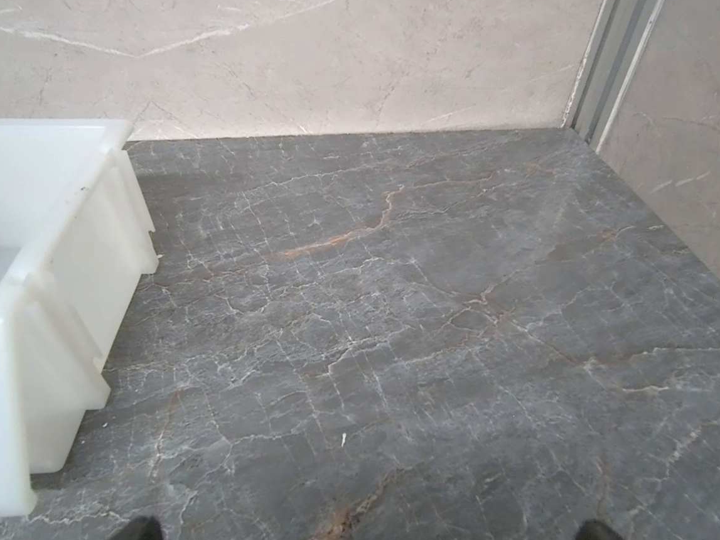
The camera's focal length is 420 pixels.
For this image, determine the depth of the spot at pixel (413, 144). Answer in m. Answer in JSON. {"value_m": 0.406}
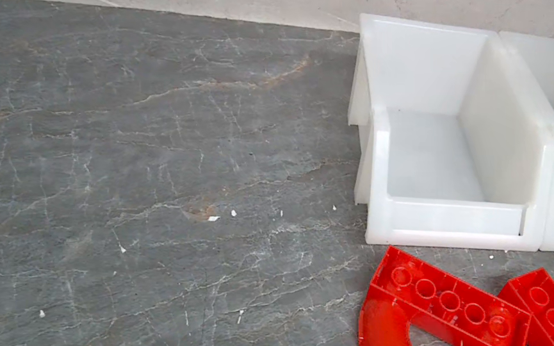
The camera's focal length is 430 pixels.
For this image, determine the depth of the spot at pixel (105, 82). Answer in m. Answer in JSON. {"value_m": 0.416}
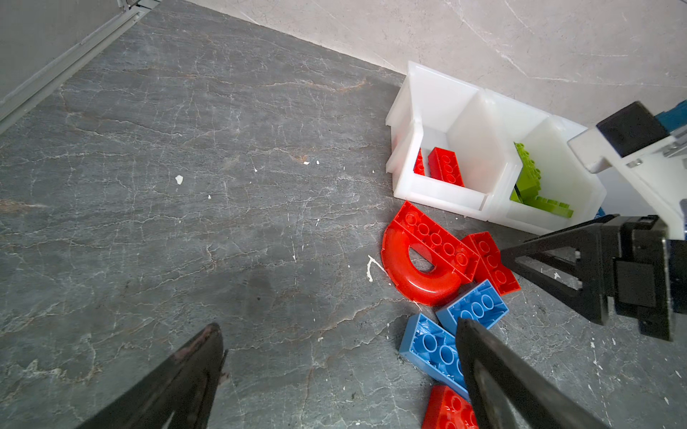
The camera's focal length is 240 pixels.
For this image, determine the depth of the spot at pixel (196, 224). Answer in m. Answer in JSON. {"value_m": 0.218}
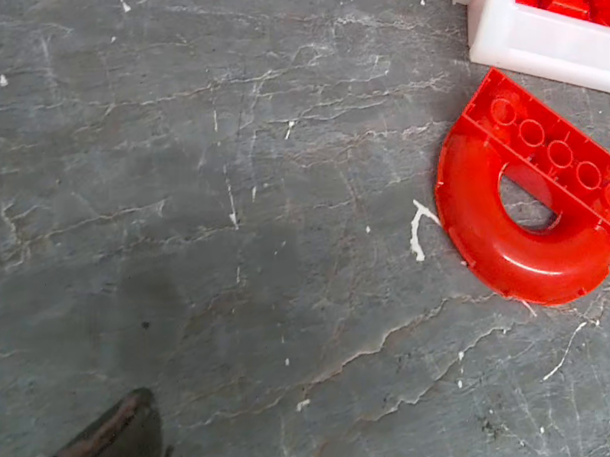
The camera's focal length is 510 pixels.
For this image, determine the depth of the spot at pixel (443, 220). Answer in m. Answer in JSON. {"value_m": 0.222}
